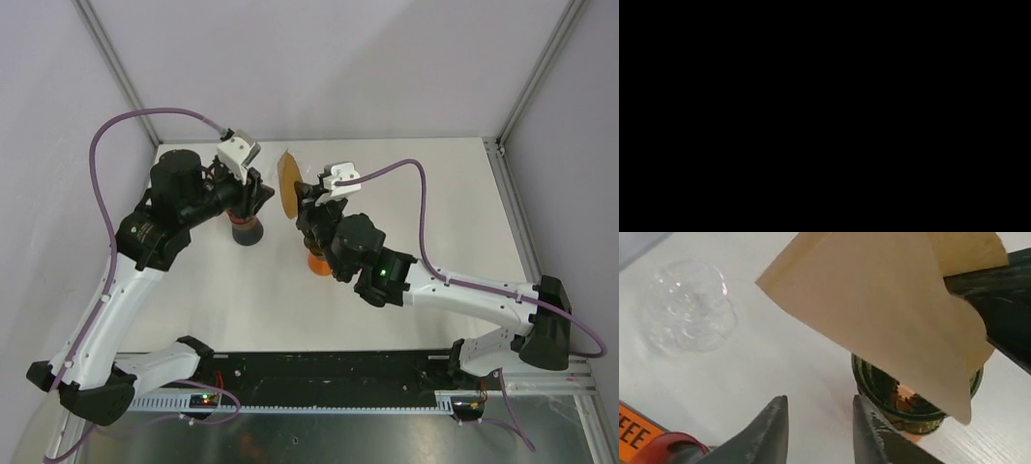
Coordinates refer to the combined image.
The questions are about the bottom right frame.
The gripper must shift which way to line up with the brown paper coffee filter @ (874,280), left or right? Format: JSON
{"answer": "right"}
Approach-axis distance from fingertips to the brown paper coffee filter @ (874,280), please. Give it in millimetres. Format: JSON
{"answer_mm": 18}
